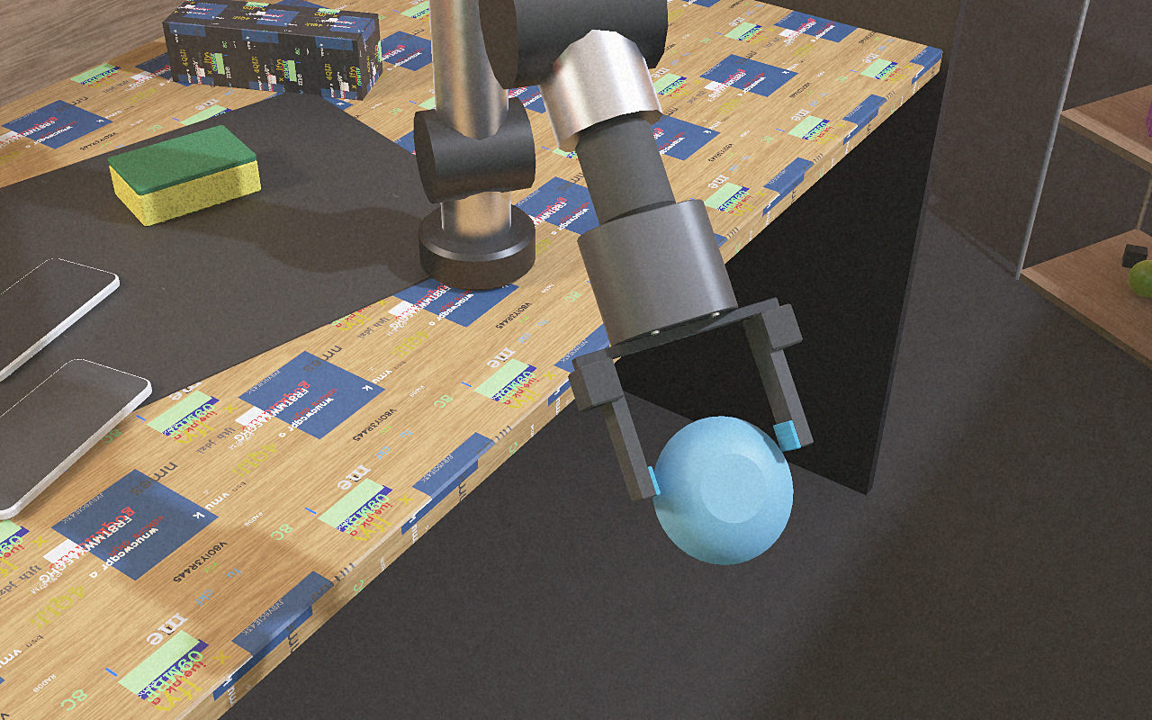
depth at the sponge @ (184, 175):
1.20m.
depth to the box @ (274, 48):
1.38m.
farther target (the bowl @ (723, 490), point (157, 7)):
Point (157, 7).
less depth (point (292, 62) vs point (1030, 493)):
Point (292, 62).
point (36, 190) z-depth:
1.25m.
camera depth of point (417, 562):
1.81m.
point (625, 198) vs point (519, 220) closest:
Point (625, 198).
dist the box @ (274, 48) to the sponge @ (184, 175):
0.25m.
